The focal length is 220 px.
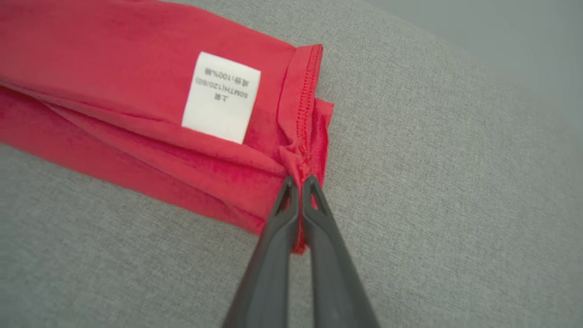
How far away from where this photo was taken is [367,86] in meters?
0.195

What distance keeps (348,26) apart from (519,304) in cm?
27.3

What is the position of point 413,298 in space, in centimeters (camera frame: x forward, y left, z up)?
(13.9, -7.7, -8.4)

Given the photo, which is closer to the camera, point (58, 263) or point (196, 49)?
point (58, 263)

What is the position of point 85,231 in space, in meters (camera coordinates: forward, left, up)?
(0.120, 0.113, -0.037)

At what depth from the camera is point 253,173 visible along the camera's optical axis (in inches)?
4.99

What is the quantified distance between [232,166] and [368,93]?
133 mm

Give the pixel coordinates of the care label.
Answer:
(222, 96)

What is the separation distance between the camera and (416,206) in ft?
0.531

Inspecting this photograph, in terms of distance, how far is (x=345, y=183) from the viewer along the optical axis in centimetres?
15.7

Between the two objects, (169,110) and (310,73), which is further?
(310,73)

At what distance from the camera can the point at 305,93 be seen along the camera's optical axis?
145 mm

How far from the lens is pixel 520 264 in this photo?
0.163 m

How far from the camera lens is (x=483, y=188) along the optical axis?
0.181 meters

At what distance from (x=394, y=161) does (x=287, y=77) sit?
10.1 centimetres

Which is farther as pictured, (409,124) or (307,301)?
(409,124)

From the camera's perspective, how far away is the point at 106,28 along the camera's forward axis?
150 millimetres

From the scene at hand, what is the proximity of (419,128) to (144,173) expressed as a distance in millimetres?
207
